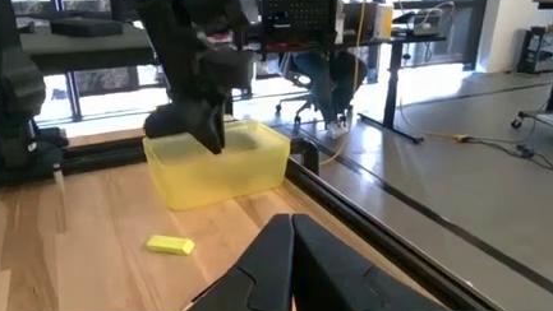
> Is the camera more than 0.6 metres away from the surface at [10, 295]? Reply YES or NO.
NO
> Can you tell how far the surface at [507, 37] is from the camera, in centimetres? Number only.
511.2
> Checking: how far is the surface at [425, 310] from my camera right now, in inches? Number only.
2.4
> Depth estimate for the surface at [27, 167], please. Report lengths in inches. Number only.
23.2
